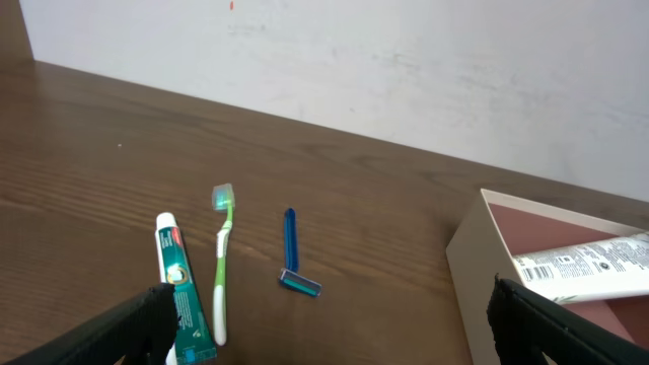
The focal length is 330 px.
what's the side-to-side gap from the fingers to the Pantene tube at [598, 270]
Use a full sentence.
The side-to-side move that centers the gripper on the Pantene tube at [598, 270] is 247 mm right.

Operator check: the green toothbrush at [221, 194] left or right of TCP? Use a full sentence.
To bring the tool in line with the green toothbrush, nudge it left.

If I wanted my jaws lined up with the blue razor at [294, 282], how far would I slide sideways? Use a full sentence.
The lateral shift required before the jaws line up with the blue razor at [294, 282] is 29 mm left.

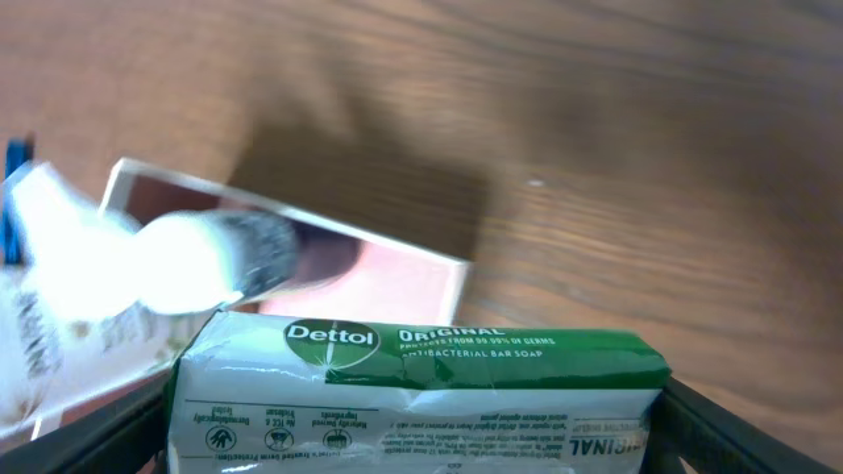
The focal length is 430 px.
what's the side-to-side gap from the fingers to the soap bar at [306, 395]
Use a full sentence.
The side-to-side move that centers the gripper on the soap bar at [306, 395] is 18 mm left.

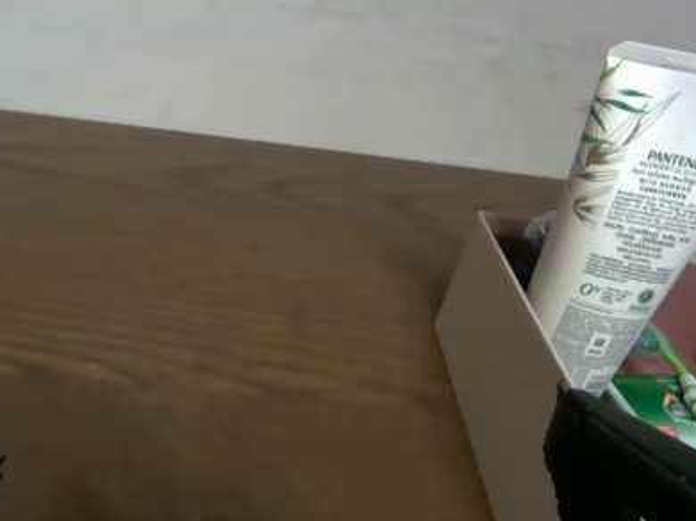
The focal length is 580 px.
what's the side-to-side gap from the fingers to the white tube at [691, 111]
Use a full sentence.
The side-to-side move that centers the gripper on the white tube is 170 mm right.

